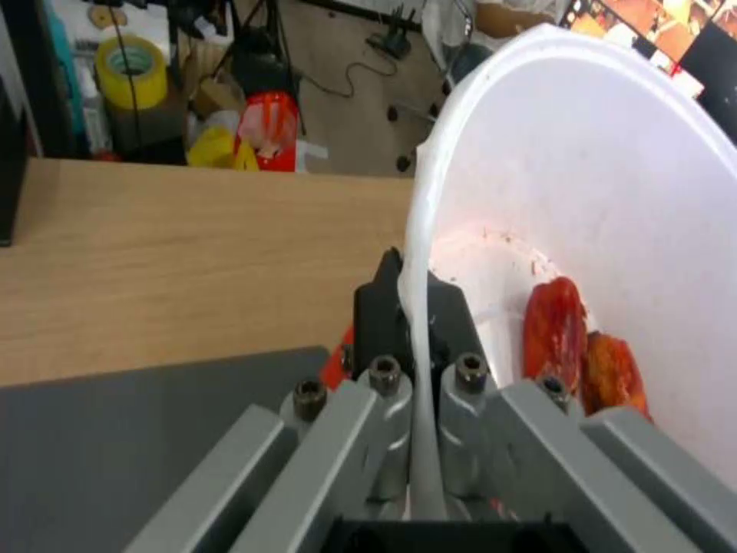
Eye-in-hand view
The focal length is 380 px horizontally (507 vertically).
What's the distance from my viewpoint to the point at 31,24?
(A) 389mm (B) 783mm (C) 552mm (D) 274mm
C
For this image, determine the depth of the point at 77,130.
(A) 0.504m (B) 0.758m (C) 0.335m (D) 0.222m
B
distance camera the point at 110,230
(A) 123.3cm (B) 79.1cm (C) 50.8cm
C
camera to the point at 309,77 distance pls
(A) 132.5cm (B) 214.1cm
B
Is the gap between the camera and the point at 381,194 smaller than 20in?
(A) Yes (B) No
B
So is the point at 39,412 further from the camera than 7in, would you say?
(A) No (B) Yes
B
